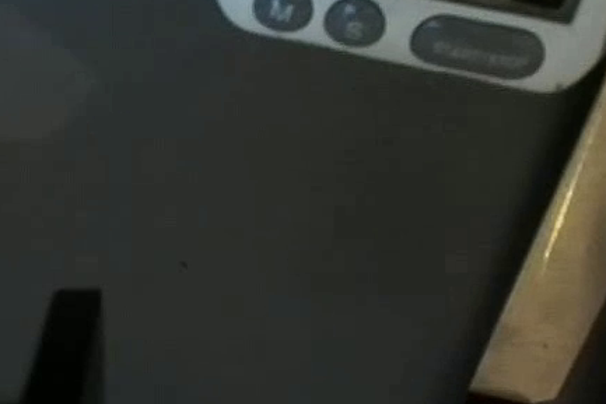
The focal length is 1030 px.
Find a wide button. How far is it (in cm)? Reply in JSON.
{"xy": [496, 51], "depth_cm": 20.7}
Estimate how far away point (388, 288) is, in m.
0.274
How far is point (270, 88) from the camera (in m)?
0.248
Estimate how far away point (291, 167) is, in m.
0.259
